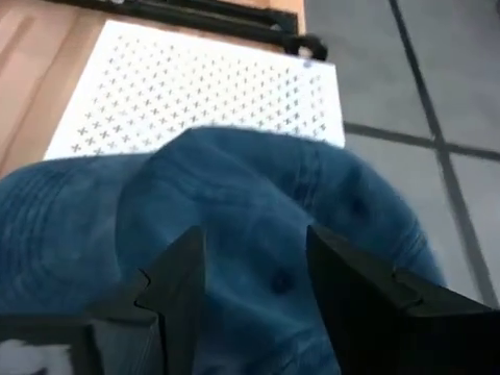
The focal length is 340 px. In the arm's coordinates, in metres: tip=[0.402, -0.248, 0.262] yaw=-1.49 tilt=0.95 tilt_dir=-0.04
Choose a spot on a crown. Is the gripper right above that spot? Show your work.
Crown: pixel (254, 240)
Going straight down, the gripper lands at: (197, 352)
Offset right in the image ~ 0.011 m
Offset up in the image ~ 0.026 m
Image right, in the arm's axes = (cos(yaw), sin(yaw)) = (cos(-1.49), sin(-1.49)) = (0.081, -0.997)
Image up, in the arm's axes = (-sin(yaw), cos(yaw)) = (0.997, 0.081)
Move = offset right * image right + offset up * image up = 0.011 * (0.081, -0.997) + 0.026 * (0.997, 0.081) = (0.027, -0.009) m
Goal = tip + move = (0.402, -0.248) + (0.027, -0.009) = (0.429, -0.257) m
Length of the move = sqrt(0.027**2 + (-0.009)**2) = 0.028 m
Lined up (within 0.02 m)? 0.028 >= 0.02, so no
